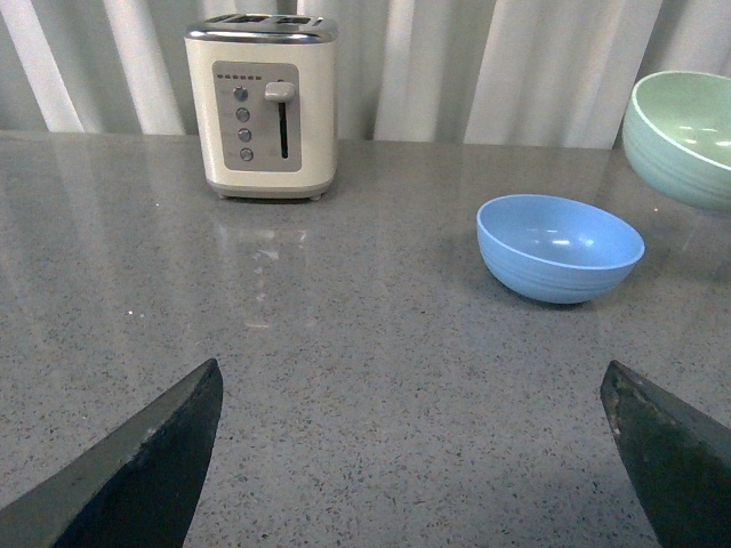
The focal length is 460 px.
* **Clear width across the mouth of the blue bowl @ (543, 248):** 12.5 centimetres
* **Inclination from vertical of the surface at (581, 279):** 16°
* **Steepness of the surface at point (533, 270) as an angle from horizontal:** 73°
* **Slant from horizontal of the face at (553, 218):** 73°
